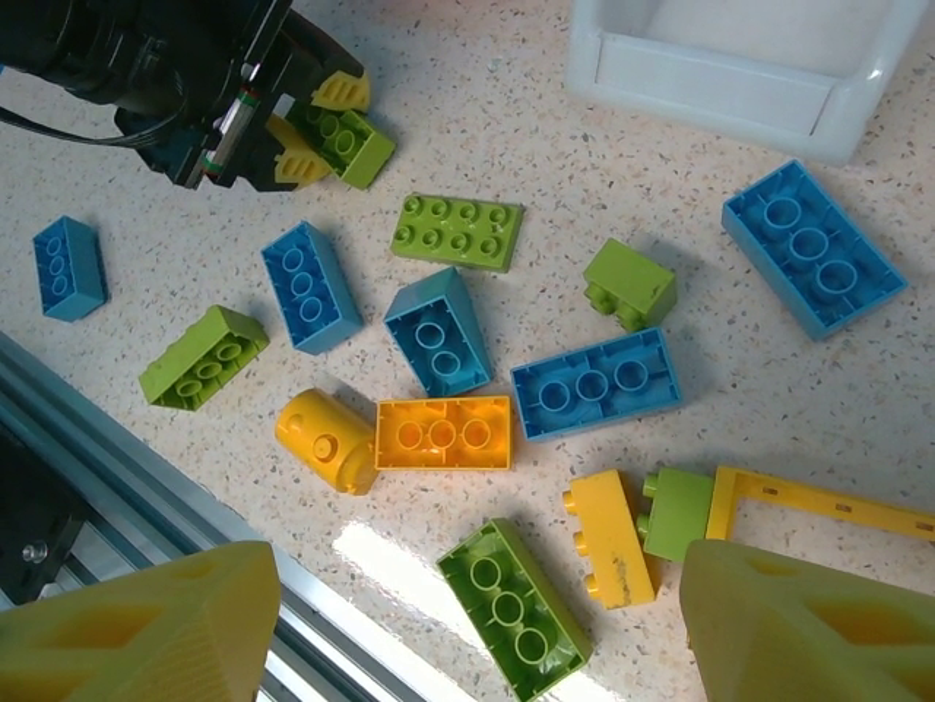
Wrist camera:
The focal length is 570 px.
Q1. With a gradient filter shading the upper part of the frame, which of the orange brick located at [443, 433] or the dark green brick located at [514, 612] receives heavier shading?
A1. The orange brick

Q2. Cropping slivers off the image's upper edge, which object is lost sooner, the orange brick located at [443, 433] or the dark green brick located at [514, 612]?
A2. The orange brick

